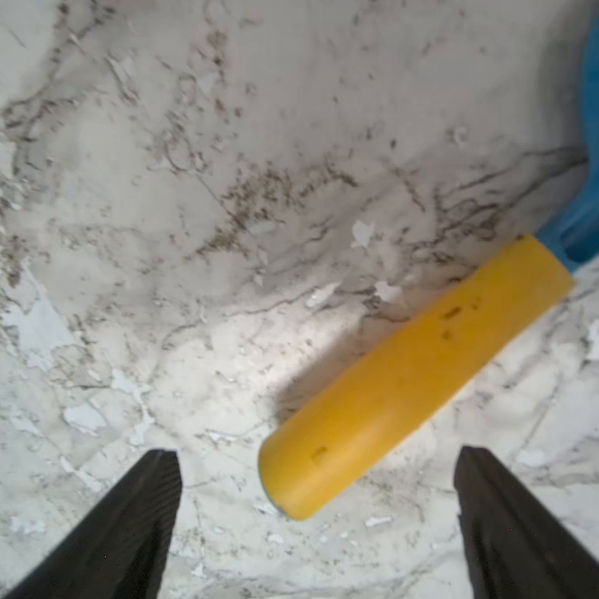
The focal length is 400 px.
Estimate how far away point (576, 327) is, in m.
0.115
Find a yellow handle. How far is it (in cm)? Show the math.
Position in the image: (392, 391)
Opposite edges: (268, 495), (552, 255)
Size in pixels = √((552 − 268)² + (495 − 255)²) = 372 px
Actual size ≈ 9.7 cm
Distance = focal length × actual size / size in pixels = 400 × 9.7 / 372 = 10.4 cm
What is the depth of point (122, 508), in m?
0.071
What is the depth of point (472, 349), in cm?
10.0
